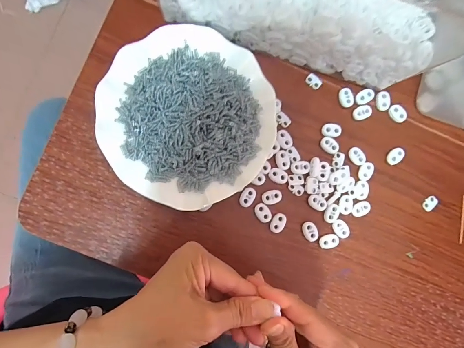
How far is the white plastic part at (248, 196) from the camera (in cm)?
32.2
